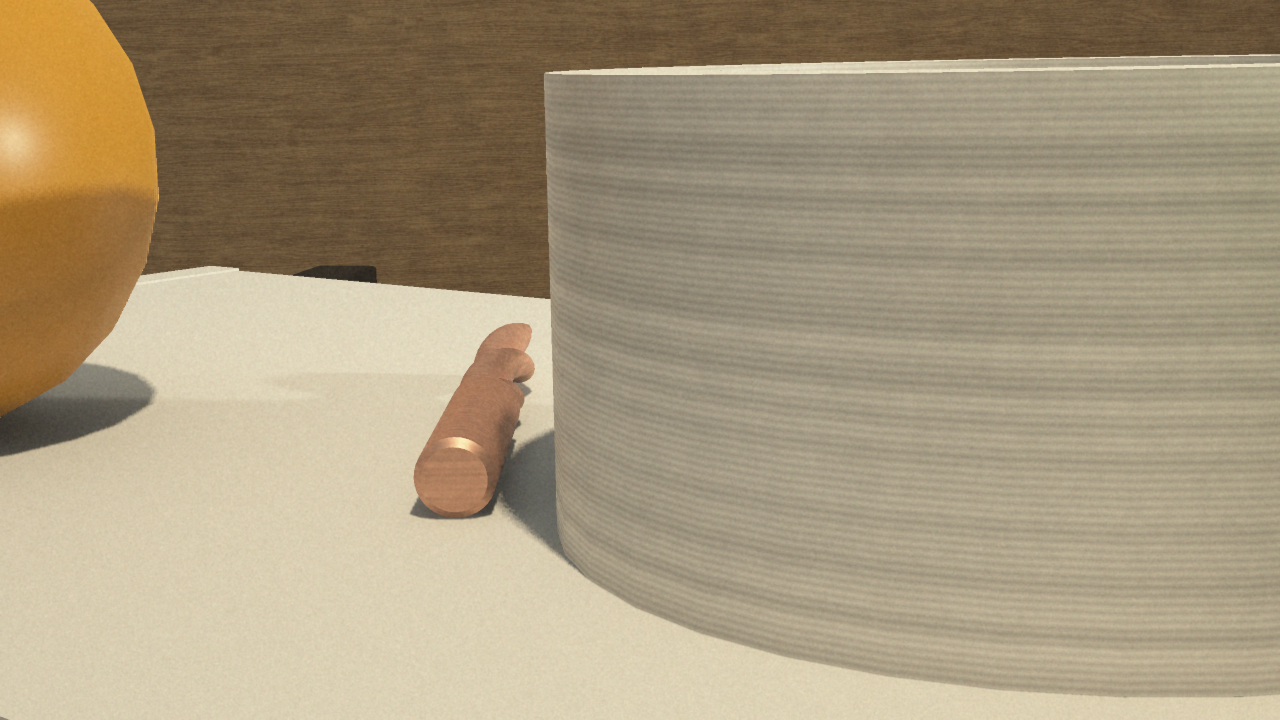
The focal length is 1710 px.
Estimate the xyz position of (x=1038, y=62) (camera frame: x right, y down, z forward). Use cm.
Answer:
(5.0, -3.7, 21.3)

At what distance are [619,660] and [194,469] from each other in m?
0.089

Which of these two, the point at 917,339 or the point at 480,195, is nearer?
the point at 917,339

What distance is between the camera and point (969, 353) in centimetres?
13.1

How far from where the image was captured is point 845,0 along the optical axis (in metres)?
3.727

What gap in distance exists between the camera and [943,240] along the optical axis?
131mm

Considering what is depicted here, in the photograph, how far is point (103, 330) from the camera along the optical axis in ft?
0.760

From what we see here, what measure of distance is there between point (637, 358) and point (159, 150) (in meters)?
3.643

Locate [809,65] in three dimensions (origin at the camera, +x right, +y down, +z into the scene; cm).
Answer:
(2.0, -3.5, 20.6)

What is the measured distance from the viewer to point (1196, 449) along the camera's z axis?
0.129 m

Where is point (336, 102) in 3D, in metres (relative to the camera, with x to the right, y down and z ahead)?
(-0.645, -0.548, 3.645)

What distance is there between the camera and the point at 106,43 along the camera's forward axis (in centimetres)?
22.7

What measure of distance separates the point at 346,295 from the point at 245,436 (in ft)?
0.448

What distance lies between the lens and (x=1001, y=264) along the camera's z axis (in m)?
0.129

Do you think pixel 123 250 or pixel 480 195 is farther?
pixel 480 195

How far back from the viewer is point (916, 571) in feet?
0.446

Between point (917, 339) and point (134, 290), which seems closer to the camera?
point (917, 339)

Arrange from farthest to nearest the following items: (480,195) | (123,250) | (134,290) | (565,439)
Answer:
(480,195) → (134,290) → (123,250) → (565,439)

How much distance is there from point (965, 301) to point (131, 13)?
12.054ft

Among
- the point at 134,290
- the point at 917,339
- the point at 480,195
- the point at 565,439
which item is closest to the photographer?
the point at 917,339

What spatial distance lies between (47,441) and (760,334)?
0.128 metres

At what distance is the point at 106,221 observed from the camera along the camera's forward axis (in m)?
0.219
